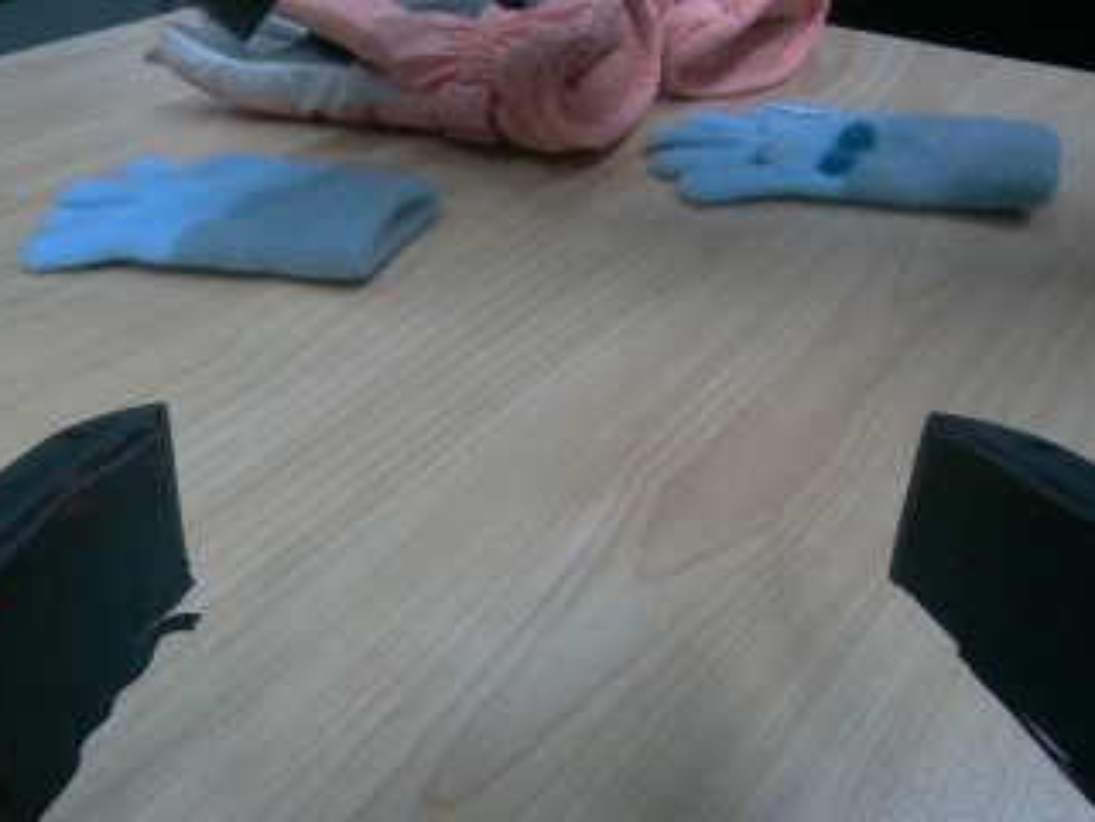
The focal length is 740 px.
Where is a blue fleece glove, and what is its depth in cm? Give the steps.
Location: (241, 214)
Opposite edges: (54, 210), (427, 223)
Size in pixels = sqrt((427 - 54)^2 + (223 - 210)^2) = 373 px
Real size: about 13.3 cm
Distance from the camera = focal length * real size / size in pixels = 740 * 13.3 / 373 = 26.4 cm
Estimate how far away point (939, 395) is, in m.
0.18
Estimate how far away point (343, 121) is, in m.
0.33
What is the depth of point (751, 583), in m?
0.14
